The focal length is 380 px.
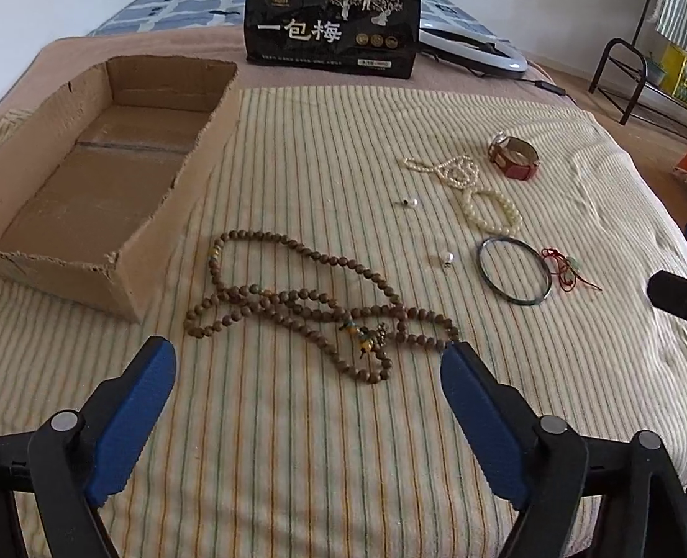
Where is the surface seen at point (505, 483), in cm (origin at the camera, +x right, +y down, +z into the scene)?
(3.6, 4.5, 7.0)

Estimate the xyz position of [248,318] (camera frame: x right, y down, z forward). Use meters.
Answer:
(-0.059, 0.025, 0.235)

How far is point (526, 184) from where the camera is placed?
364 mm

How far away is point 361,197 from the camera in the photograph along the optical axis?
1.017ft

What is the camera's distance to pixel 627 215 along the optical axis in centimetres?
37.3

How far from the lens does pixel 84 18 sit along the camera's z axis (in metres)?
0.54

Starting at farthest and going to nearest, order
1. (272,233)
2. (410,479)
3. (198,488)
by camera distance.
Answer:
(272,233)
(410,479)
(198,488)

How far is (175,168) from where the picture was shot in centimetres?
29.4

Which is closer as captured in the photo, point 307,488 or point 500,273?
point 307,488

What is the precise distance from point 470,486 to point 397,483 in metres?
0.04

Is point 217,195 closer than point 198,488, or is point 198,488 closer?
point 198,488

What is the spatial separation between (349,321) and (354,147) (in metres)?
0.19

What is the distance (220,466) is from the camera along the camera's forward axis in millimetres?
180

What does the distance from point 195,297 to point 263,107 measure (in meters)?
0.25

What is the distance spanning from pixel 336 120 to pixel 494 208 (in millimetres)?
183

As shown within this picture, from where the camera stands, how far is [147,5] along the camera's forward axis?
27.51 inches

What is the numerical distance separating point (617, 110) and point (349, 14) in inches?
77.15

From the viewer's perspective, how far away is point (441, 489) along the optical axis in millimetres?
188

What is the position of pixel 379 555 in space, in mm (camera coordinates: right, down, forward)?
(23, 146, 163)

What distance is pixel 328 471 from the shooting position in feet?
0.61

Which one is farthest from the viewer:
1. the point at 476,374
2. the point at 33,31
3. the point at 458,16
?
the point at 458,16

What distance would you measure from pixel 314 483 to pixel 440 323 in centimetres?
12.9

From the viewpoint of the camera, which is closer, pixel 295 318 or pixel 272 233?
pixel 295 318
